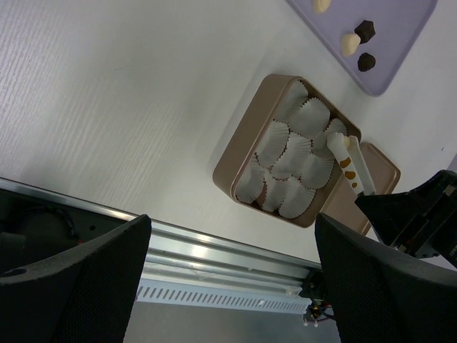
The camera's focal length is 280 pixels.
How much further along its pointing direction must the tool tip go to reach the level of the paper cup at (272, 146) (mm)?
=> 202
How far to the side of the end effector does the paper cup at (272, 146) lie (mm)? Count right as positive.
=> 58
